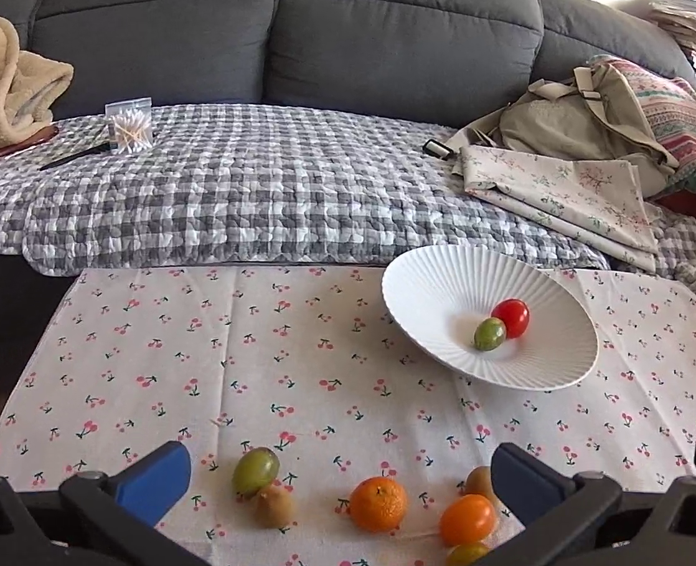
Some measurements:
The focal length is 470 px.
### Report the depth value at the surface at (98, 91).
0.850 metres.

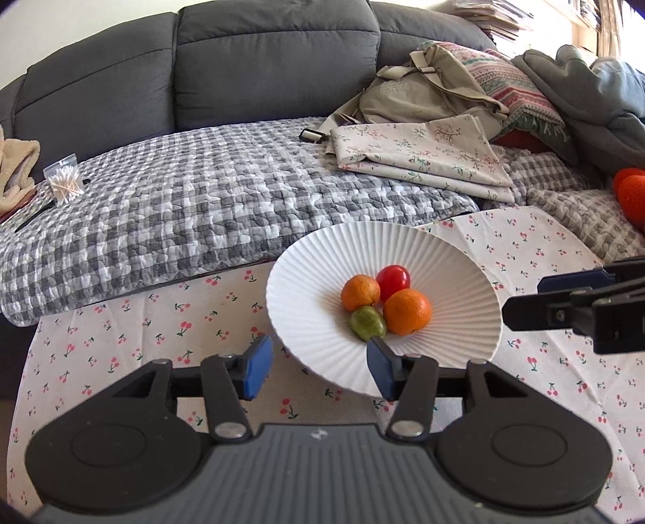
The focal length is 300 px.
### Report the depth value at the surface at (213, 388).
0.079 metres.

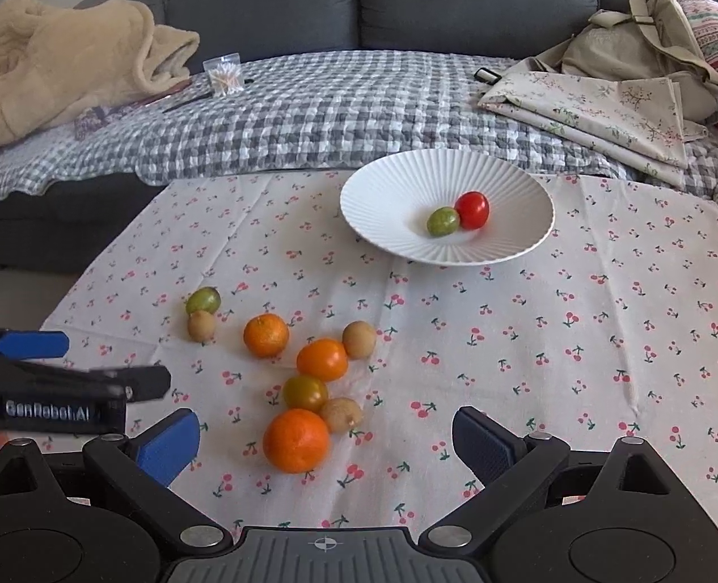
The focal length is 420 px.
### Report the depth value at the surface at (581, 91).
0.564 metres.

